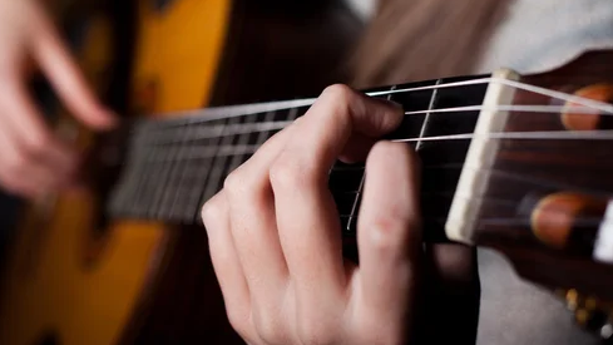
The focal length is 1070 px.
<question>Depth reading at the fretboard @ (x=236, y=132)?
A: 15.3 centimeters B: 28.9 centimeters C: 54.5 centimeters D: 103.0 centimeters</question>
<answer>C</answer>
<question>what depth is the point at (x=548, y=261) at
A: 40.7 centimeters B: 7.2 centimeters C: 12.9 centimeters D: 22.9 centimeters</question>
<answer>A</answer>
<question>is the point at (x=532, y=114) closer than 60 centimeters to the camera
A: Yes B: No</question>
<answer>A</answer>
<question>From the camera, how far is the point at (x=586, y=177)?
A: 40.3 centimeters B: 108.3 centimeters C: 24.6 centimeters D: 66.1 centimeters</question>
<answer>A</answer>
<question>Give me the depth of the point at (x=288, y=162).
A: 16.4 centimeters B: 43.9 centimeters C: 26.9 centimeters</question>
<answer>B</answer>
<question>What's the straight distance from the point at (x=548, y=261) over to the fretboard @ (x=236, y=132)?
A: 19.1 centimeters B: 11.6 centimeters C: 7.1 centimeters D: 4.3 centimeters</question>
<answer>A</answer>
